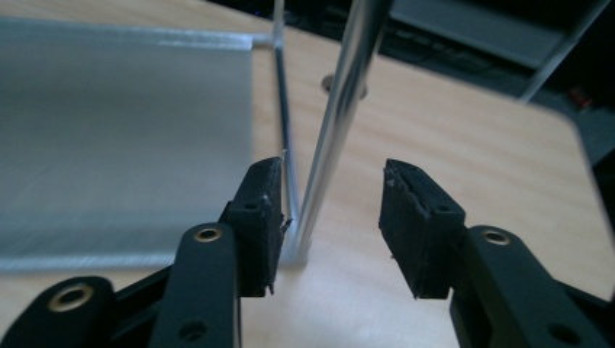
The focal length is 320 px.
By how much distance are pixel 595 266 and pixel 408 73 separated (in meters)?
0.252

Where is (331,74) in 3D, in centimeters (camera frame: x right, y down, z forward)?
(2.7, -10.8, 34.4)

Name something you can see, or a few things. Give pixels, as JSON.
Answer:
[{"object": "post", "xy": [329, 145]}]

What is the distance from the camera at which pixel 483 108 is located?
345mm

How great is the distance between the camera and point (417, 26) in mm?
1439

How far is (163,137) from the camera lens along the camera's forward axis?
0.253 m

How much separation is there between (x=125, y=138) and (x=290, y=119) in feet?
0.447

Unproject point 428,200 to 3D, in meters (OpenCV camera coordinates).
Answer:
(0.029, 0.007, 0.076)

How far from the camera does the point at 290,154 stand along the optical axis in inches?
10.18

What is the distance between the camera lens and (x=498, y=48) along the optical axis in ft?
4.414

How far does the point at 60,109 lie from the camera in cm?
25.7

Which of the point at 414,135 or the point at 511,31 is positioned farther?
the point at 511,31

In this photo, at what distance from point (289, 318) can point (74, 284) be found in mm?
138

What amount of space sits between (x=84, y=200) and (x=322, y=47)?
0.298 metres

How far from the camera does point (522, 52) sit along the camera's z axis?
1314 mm

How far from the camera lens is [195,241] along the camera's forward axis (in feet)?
0.222

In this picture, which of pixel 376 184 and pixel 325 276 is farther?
pixel 376 184

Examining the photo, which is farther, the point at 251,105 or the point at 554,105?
the point at 554,105
